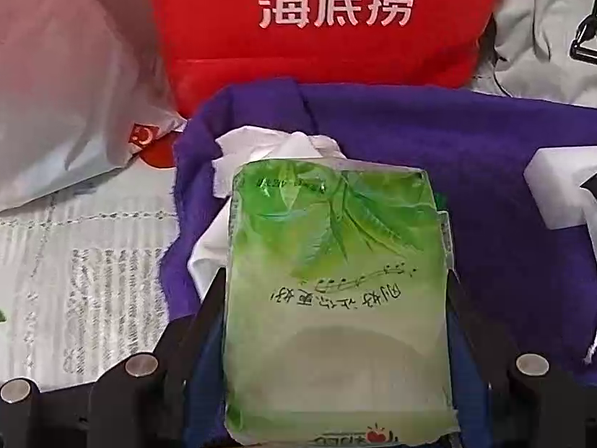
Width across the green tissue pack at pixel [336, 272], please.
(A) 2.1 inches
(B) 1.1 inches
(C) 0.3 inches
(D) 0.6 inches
(A)

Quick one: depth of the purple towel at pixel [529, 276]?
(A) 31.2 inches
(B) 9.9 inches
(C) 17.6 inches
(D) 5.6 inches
(B)

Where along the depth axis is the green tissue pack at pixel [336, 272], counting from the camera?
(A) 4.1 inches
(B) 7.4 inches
(A)

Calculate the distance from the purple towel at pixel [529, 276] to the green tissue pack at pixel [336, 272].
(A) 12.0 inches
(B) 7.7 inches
(B)

